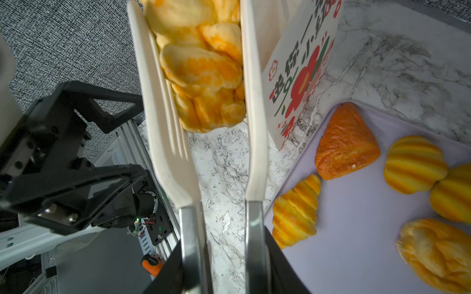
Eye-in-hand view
How do I get my jaws over to the lavender tray @ (349, 259)? Need all three directions.
21.5 cm right, 21.8 cm down, 10.7 cm forward.
If I'm looking through this camera, how far away is the golden croissant @ (295, 206)?
~30.2 cm.
Relative to my gripper, is the golden croissant @ (295, 206) on the left or the right?
Right.
